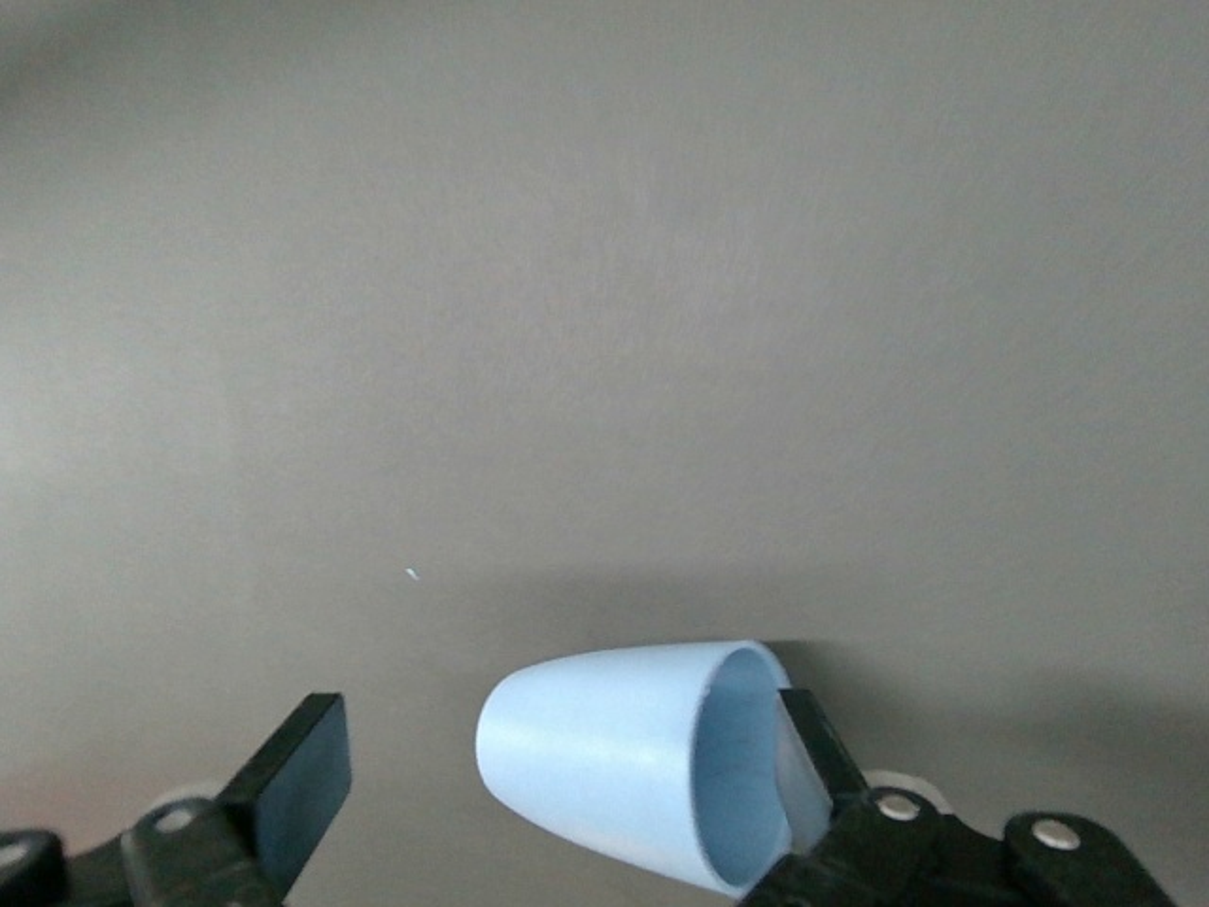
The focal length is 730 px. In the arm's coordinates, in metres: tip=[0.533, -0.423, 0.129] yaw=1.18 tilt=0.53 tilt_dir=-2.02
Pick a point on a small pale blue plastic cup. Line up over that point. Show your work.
Small pale blue plastic cup: at (631, 751)
Spot straight below the gripper: (757, 606)
Gap right in the image ≈ -0.020 m
Gap up in the image ≈ -0.034 m
Image right, in the arm's axes = (cos(yaw), sin(yaw)) = (cos(1.18), sin(1.18)) = (0.381, 0.925)
Image up, in the arm's axes = (-sin(yaw), cos(yaw)) = (-0.925, 0.381)
Move = gap right · image right + gap up · image up = -0.020 · (0.381, 0.925) + (-0.034) · (-0.925, 0.381) = (0.024, -0.031) m
Target = tip + move = (0.533, -0.423) + (0.024, -0.031) = (0.557, -0.454) m
Distance to move = √(0.024² + (-0.031)²) = 0.039 m
Lined up to begin with (within 0.02 m)? 0.039 ≥ 0.02, so no
